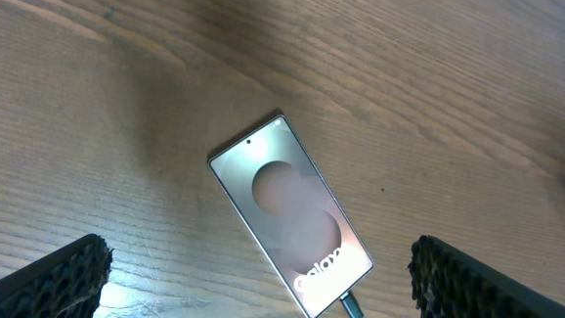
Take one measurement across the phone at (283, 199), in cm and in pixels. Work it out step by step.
Real size ≈ 15.9 cm
Opposite edges: (244, 137), (342, 294)
Size in the image = √((342 − 244)² + (294 − 137)²) = 185 px
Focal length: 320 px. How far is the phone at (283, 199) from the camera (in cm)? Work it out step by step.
Depth = focal length × real size ÷ size in the image = 320 × 15.9 ÷ 185 = 27.5 cm
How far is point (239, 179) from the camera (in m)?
0.259
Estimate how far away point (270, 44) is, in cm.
28.9
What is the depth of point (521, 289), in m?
0.066
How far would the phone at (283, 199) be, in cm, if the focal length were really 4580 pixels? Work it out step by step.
Depth = focal length × real size ÷ size in the image = 4580 × 15.9 ÷ 185 = 393.6 cm
